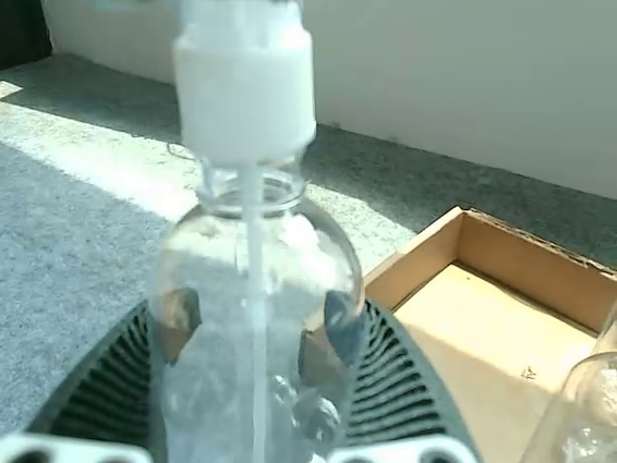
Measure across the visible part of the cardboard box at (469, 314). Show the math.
Real size ≈ 11.0 cm
Opposite edges: (385, 260), (563, 376)
Size in the image = sqrt((563 - 385)^2 + (376 - 260)^2) = 212 px
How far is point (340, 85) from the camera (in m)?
0.494
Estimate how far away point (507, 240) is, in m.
0.308
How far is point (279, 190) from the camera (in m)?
0.089
